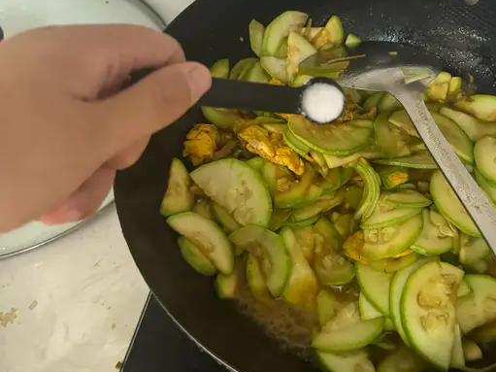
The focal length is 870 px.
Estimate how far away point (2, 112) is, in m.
0.362
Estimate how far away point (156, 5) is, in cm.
72.7
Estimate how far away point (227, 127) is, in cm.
61.2
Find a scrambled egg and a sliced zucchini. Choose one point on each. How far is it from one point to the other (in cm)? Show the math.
Scrambled egg: pixel (271, 148), depth ≈ 58.0 cm
Sliced zucchini: pixel (430, 314), depth ≈ 51.7 cm
Difference across the image ≈ 13.7 cm
Depth difference = 58.0 - 51.7 = 6.3 cm
Total distance = √(difference across the image² + depth difference²) = √(13.7² + 6.3²) = 15.1 cm
